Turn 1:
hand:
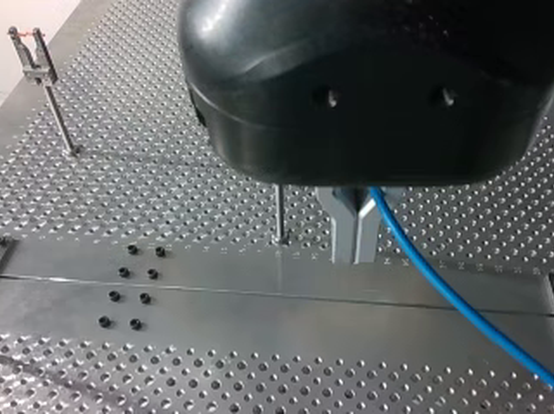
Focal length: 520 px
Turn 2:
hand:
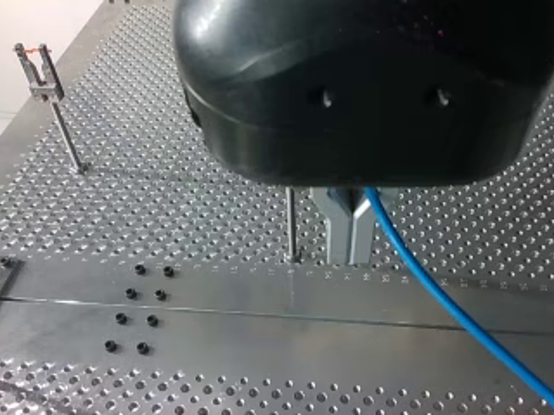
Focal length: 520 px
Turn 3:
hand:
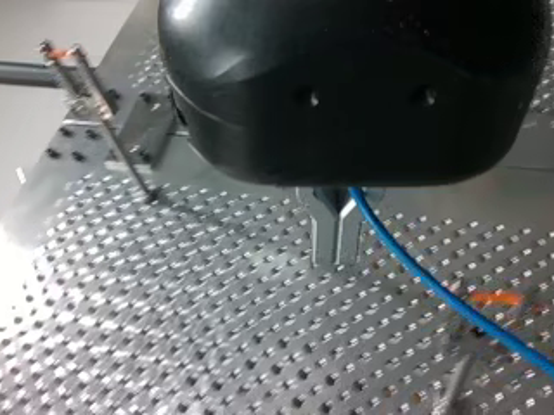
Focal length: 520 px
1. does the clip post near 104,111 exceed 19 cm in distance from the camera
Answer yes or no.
Yes
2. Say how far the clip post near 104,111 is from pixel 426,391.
Approximately 31 cm
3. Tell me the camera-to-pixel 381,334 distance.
Approximately 38 cm
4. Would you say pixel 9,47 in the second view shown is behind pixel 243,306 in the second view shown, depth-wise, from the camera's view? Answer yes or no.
Yes
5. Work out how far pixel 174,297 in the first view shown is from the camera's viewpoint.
Approximately 54 cm
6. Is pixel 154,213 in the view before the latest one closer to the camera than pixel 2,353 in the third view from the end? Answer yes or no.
No
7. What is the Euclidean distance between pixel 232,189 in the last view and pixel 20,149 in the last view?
Approximately 133 cm
